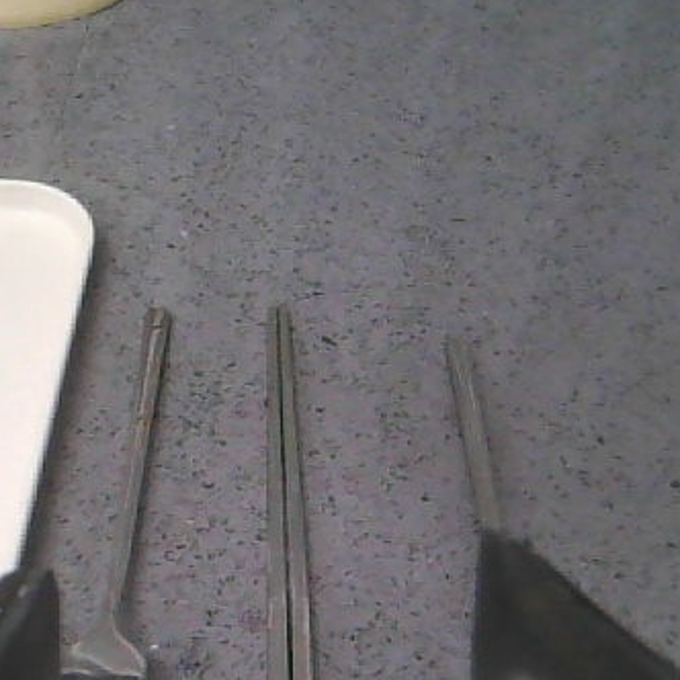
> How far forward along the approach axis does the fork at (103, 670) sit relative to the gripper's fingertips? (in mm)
137
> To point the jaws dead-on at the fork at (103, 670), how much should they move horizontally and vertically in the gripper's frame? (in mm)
left: 46; down: 110
